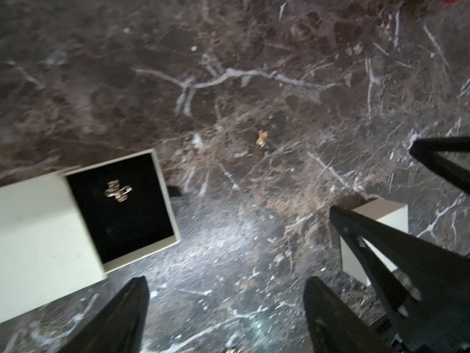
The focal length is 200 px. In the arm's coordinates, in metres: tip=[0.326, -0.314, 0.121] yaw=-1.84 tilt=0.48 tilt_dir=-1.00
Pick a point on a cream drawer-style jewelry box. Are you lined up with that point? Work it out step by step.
Cream drawer-style jewelry box: at (37, 237)
Going straight down, the gripper lands at: (188, 217)
Error right in the picture ≈ -0.103 m
Error up in the picture ≈ 0.010 m (as if seen from straight overhead; perspective puts the point's pixel below the landing spot)
Picture right, in the arm's axes = (cos(yaw), sin(yaw)) = (cos(-1.84), sin(-1.84)) = (-0.266, -0.964)
Picture up, in the arm's axes = (-sin(yaw), cos(yaw)) = (0.964, -0.266)
Move = error right × picture right + error up × picture up = -0.103 × (-0.266, -0.964) + 0.010 × (0.964, -0.266) = (0.037, 0.097) m
Goal = tip + move = (0.326, -0.314) + (0.037, 0.097) = (0.363, -0.217) m
Distance to move = √(0.037² + 0.097²) = 0.104 m
Lined up (within 0.02 m)? 0.104 ≥ 0.02, so no
